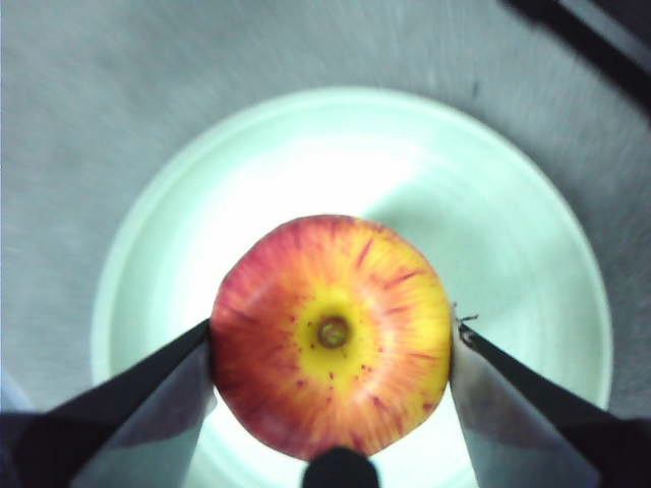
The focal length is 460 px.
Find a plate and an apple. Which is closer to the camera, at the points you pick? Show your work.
Plate: pixel (399, 160), depth ≈ 20.1 cm
Apple: pixel (331, 319), depth ≈ 11.9 cm
Depths: 11.9 < 20.1
Answer: apple
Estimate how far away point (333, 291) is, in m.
0.118
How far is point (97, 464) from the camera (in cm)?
7.2
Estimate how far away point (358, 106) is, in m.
0.194
